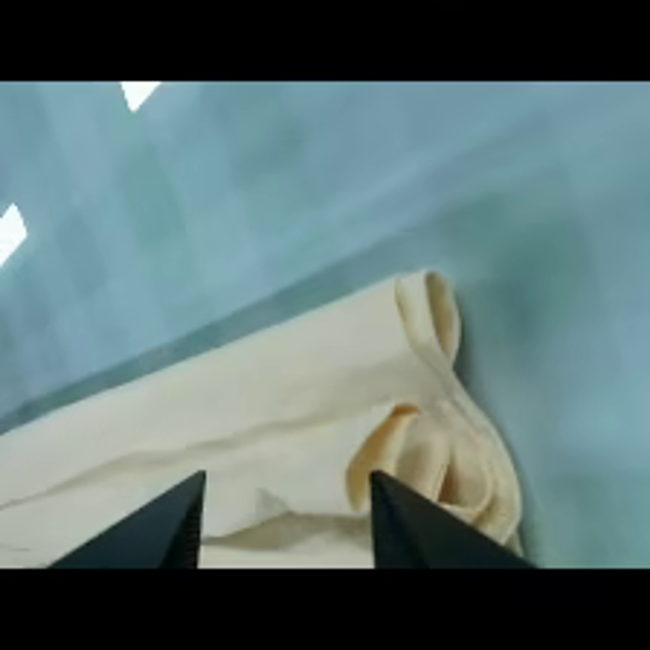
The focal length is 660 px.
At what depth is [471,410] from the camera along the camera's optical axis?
211mm

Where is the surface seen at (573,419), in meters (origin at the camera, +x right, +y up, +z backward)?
(0.084, -0.017, -0.192)

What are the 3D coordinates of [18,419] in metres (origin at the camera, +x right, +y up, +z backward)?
(-0.194, -0.043, -0.489)

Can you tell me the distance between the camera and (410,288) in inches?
8.26

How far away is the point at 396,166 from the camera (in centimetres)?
20.8

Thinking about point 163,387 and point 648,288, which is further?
point 163,387

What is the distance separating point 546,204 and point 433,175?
0.036 m

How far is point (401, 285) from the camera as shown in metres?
0.213

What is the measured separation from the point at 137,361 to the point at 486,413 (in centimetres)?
20.1

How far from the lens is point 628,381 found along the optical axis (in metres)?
0.178

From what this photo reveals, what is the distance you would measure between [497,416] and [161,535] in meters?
0.115

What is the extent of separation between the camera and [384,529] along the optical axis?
7.00 inches

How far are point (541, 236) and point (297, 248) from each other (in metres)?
0.093

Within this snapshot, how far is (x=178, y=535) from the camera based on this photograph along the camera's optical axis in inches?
6.25

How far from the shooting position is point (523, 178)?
0.181 metres

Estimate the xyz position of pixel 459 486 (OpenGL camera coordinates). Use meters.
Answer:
(0.057, -0.040, -0.214)

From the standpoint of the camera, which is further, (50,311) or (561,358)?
(50,311)

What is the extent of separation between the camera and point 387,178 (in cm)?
21.2

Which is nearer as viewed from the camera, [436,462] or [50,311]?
[436,462]

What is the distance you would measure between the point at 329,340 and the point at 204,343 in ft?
0.297
